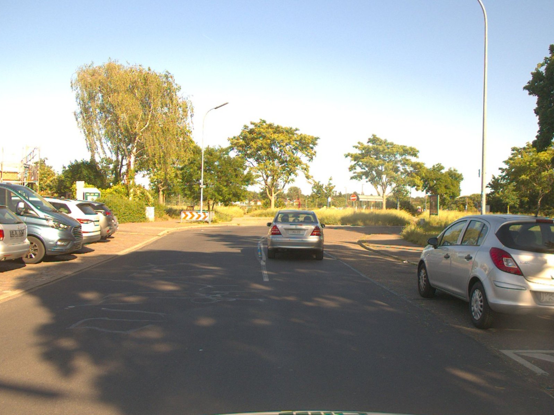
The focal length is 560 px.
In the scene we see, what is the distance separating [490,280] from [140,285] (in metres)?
6.58

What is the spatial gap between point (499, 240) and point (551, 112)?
27.7m

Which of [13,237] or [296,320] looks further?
[13,237]

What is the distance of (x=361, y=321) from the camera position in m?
7.51

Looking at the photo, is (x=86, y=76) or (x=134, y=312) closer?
(x=134, y=312)

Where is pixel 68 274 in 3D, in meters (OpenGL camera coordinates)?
(-4.76, -1.45, -12.95)

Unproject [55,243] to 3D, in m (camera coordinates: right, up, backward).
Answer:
(-5.67, -0.88, -14.53)

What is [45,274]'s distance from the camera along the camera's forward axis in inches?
500

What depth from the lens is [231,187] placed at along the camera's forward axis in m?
50.8

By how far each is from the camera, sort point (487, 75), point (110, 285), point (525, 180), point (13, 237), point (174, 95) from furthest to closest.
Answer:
point (525, 180) > point (174, 95) > point (487, 75) > point (13, 237) > point (110, 285)

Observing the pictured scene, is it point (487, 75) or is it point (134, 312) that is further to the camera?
point (487, 75)

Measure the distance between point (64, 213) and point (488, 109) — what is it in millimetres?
13604

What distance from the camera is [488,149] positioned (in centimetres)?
1844

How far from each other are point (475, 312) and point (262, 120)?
2770 inches

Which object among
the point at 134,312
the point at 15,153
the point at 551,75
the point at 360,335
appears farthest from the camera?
the point at 15,153

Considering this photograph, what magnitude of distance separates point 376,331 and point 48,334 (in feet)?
13.1

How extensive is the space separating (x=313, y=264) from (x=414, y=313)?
7.38m

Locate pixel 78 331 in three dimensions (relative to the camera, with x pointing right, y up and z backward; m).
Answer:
(-2.42, -1.44, -6.90)

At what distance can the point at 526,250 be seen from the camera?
702cm

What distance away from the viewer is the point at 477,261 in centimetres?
758

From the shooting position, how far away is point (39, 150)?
113 feet

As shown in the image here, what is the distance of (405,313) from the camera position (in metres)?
8.28

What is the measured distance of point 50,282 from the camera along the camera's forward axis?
11.5m
